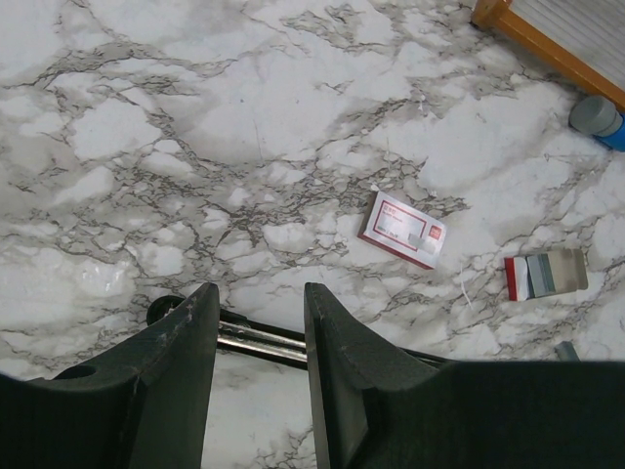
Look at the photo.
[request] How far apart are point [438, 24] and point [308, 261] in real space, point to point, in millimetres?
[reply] 247 millimetres
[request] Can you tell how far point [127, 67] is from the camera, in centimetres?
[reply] 29.2 centimetres
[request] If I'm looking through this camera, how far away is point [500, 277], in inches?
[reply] 15.0 inches
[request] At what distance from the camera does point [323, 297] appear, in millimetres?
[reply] 125 millimetres
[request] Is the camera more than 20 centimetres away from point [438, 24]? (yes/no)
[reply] yes
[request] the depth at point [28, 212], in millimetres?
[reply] 262 millimetres
